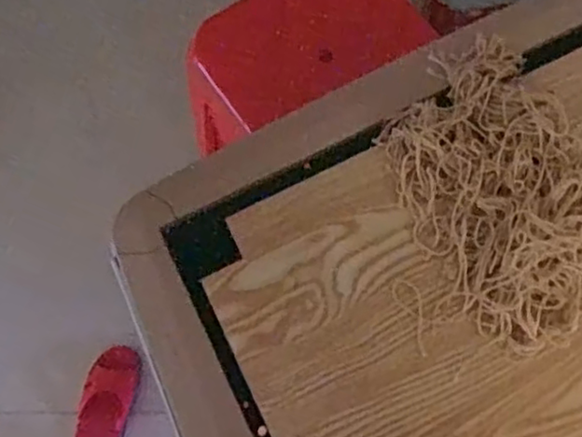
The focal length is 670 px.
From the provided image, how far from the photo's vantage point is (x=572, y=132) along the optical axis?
60.4 cm

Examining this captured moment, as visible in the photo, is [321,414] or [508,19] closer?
[321,414]

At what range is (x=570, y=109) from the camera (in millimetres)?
608

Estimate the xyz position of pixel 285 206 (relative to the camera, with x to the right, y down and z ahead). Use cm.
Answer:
(-0.4, -1.1, 60.8)

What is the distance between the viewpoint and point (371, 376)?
1.849ft

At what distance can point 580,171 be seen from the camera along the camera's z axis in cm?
56.2

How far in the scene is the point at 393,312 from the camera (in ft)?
1.884

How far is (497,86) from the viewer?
0.601 m

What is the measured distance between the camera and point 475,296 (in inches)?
22.16

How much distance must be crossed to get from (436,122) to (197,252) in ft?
0.807

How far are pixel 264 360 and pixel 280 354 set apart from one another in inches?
0.56

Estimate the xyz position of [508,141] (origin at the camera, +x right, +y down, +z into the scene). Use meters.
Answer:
(0.191, -0.067, 0.572)

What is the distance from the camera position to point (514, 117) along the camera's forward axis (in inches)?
22.82

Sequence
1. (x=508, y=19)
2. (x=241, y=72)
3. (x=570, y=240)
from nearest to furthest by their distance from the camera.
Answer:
1. (x=570, y=240)
2. (x=508, y=19)
3. (x=241, y=72)

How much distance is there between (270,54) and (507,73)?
34.2 cm

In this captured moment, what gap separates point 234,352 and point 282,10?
1.561ft

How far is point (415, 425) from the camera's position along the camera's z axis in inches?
21.67

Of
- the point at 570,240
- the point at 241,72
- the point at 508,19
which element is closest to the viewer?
the point at 570,240

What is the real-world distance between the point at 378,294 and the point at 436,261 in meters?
0.058

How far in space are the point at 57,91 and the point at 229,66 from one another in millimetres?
209

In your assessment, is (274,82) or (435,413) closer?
(435,413)

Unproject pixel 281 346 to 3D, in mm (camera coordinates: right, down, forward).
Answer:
(-8, 108, 571)

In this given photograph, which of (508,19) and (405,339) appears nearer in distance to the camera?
(405,339)
